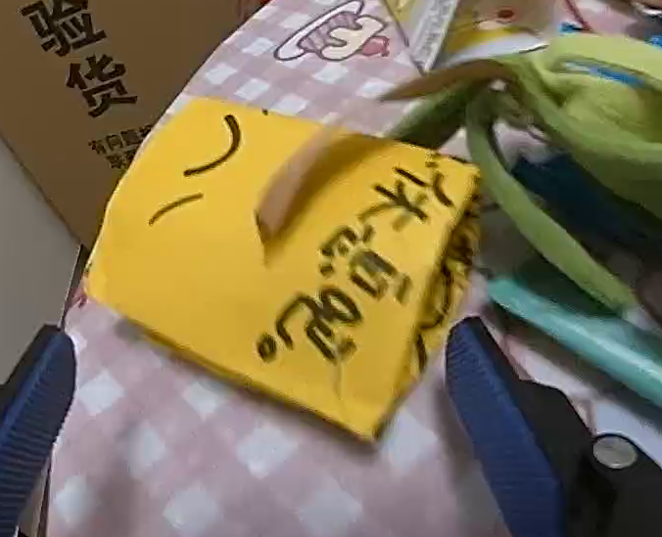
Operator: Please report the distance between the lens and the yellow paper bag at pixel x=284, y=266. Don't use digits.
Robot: Twelve centimetres
